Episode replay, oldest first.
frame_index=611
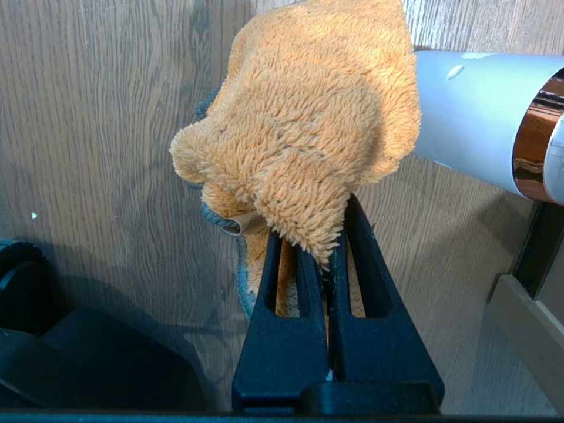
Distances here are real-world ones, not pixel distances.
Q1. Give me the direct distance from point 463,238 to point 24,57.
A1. Approximately 50.8 cm.

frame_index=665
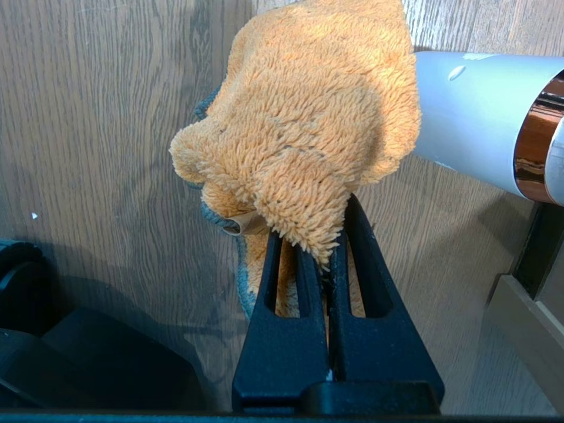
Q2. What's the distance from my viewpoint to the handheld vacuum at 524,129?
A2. It's 17.4 cm away.

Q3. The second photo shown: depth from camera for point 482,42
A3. About 34.9 cm from the camera.

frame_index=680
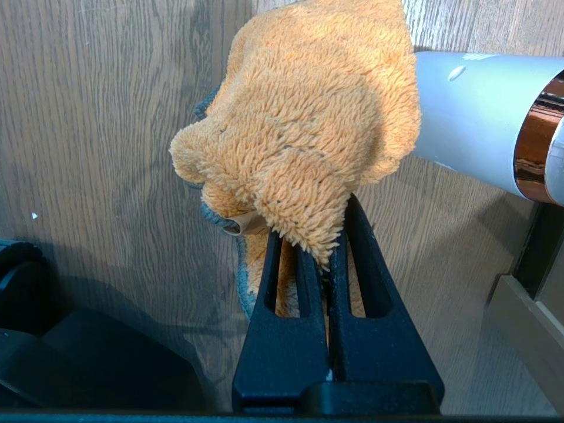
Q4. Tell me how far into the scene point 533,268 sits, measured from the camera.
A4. Roughly 41.4 cm.

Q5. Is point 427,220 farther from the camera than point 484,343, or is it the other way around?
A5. I think point 484,343.

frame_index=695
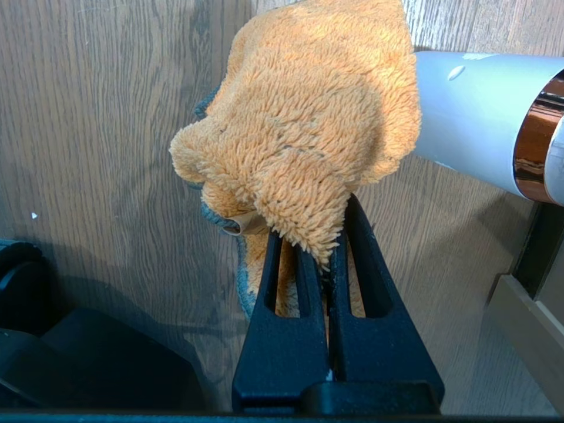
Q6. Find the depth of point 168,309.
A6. Somewhere near 48.4 cm.

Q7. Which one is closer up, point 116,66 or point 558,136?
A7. That's point 558,136.

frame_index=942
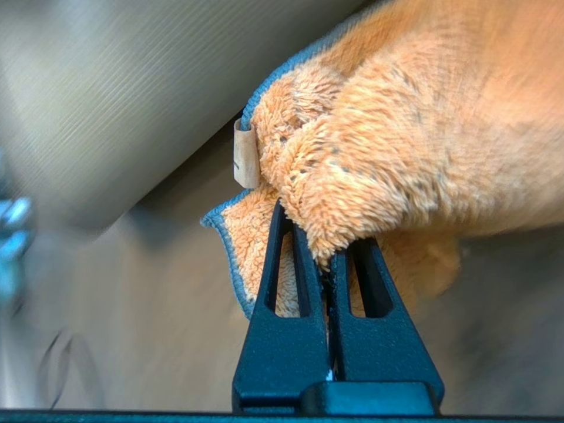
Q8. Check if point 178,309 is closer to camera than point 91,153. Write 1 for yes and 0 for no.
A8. 0

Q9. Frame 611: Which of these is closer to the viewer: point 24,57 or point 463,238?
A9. It looks like point 24,57 is nearer.

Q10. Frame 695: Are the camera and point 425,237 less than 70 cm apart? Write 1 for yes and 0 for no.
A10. 1

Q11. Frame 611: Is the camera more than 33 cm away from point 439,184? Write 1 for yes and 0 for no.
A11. 1

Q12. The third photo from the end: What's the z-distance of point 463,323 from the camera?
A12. Looks like 48.9 cm.

